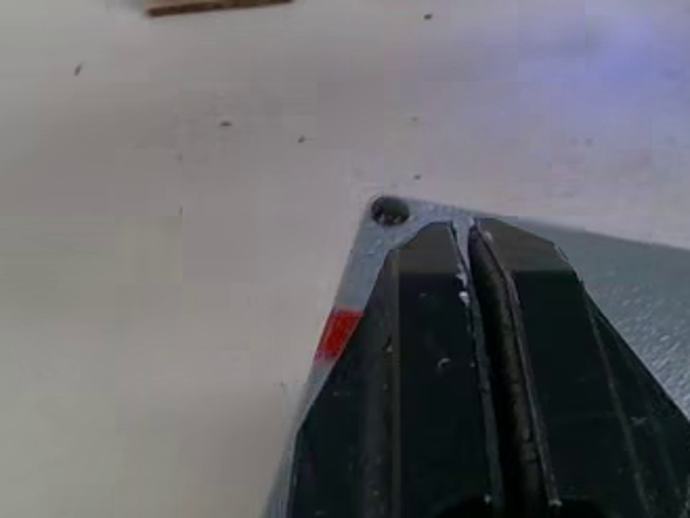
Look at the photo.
**what is distance between pixel column 586, row 193 and the lid located at column 657, row 332
Measure in meters. Roughly is fine.**
0.11 metres or so.

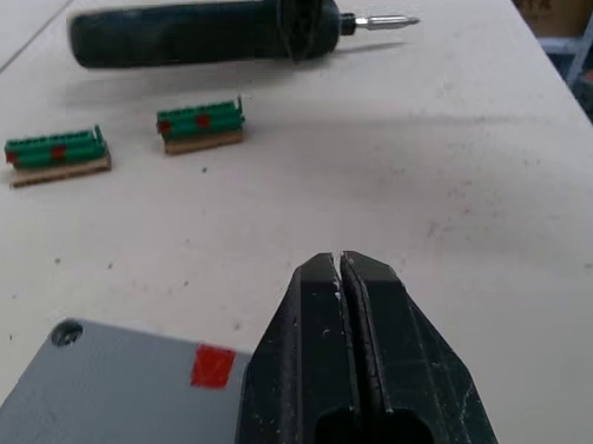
**what is distance between pixel column 387, row 65 and the lidded box located at column 103, row 421
Measure in meters. Roughly is fine.**
0.30 metres or so.

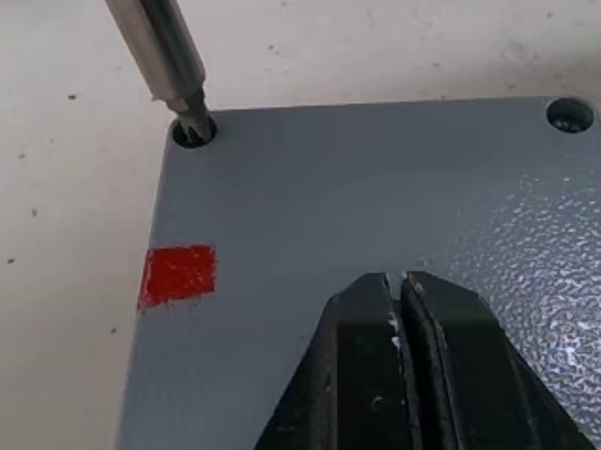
**what is distance between the lid located at column 381, row 219 and pixel column 127, row 2
Measure in meters. Roughly is fine.**
0.05 metres or so.

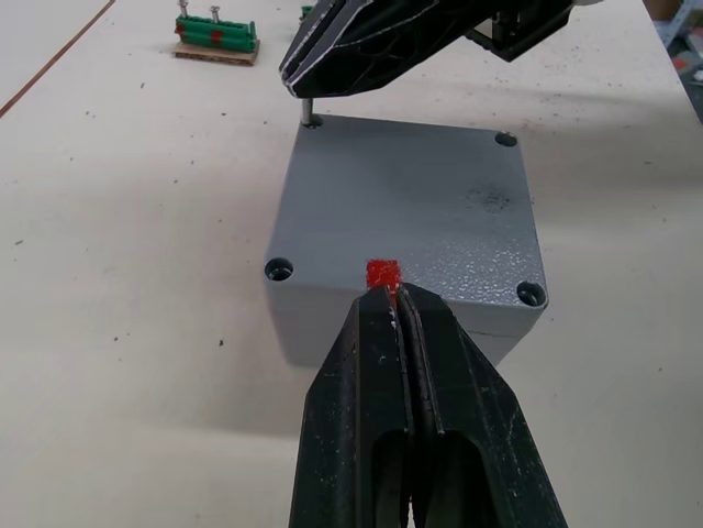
**what is distance between the grey lid located at column 408, row 209 and the small metal screw located at column 309, row 111
Measure in meters. Roughly is fine.**
0.05 metres or so.

